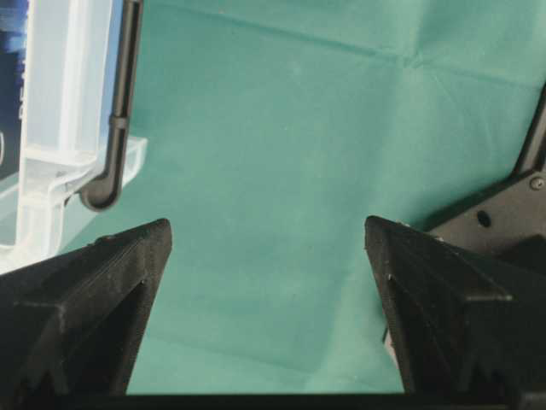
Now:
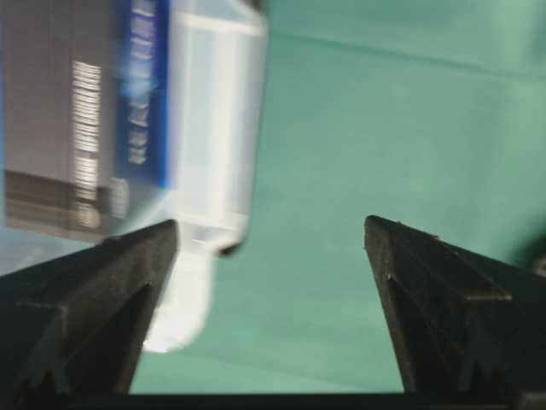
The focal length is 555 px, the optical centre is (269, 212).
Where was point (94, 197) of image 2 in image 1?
out of view
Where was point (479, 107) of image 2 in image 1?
[374, 90]
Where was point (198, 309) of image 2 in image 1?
[47, 248]
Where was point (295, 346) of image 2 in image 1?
[196, 319]
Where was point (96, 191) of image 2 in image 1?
out of view
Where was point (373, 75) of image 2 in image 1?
[274, 53]
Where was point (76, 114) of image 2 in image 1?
out of view
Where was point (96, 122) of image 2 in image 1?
out of view
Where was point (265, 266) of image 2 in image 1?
hidden
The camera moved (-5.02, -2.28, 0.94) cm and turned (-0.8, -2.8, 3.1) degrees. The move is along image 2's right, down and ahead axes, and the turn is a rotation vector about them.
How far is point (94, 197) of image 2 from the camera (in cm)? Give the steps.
Same point in image 1: out of view, so can't triangulate
Depth ≈ 25.8 cm
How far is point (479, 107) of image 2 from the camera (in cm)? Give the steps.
Same point in image 1: (374, 90)
Lens distortion: small
Without the rotation = (374, 90) rotated by (0.8, 2.8, -3.1) degrees = (396, 74)
Parallax in x = 396 - 479 = -83 px
Pixels from centre = 396 - 269 = 127 px
Depth = (focal length × move right - pixels from centre × move ahead) / parallax = (555 × (-5.02) - 127 × 0.94) / (-83) = (-2786.1 - 119.38) / (-83) = -2905.48 / (-83) = 35.0 cm
